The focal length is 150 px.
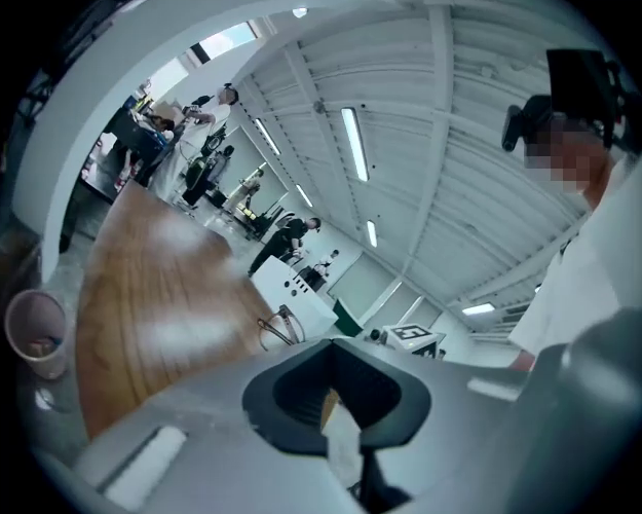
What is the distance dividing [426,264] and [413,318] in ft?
5.304

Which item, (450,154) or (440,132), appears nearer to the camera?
(440,132)

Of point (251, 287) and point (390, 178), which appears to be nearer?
point (251, 287)

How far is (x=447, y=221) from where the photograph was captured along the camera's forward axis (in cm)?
202.5

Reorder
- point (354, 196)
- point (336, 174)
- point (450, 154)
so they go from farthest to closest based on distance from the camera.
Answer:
point (354, 196) → point (336, 174) → point (450, 154)

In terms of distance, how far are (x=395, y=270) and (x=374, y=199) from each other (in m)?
2.206

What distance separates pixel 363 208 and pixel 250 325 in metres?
4.008

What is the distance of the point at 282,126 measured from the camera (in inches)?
126.12

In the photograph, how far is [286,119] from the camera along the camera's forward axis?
287.0cm

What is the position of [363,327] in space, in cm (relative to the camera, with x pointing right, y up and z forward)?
(119.2, -201.4, 410.0)

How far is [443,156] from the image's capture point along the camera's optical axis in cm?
130.9

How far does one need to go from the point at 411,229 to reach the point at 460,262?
4.050ft

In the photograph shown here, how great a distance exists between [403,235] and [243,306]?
3.818 m

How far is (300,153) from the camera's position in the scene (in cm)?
381.2

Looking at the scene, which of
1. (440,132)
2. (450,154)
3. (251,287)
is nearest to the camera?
(251,287)

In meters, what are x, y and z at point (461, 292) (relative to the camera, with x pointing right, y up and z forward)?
(3.366, -0.845, 2.872)

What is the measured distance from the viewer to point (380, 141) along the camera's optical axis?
1.870 meters

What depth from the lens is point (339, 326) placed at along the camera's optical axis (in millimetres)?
4249

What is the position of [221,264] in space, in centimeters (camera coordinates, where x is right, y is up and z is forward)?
(-42.6, -3.2, 60.1)

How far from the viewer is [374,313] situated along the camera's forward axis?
4.177 metres

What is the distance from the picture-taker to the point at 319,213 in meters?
4.609

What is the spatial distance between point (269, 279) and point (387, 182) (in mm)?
2680

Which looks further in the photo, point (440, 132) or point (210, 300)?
point (440, 132)
